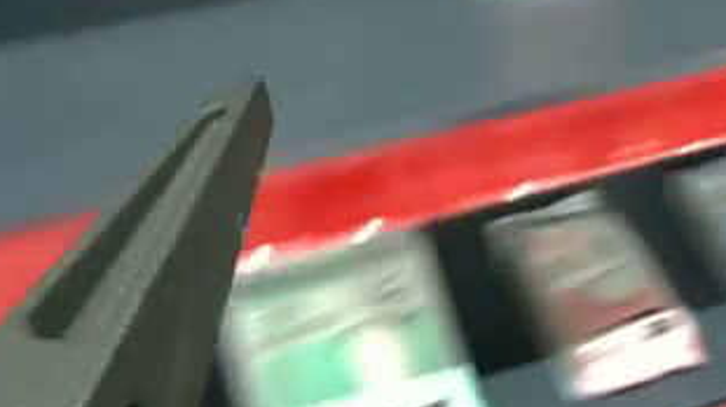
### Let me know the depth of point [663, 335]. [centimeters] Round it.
Somewhere near 69 cm.

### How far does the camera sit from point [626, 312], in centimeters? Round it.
Approximately 71 cm.

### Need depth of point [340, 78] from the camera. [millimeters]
Depth: 410 mm.

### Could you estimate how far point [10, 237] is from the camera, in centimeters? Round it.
Around 38 cm.

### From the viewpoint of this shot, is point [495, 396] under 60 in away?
Yep.

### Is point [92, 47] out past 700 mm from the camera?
Nope.

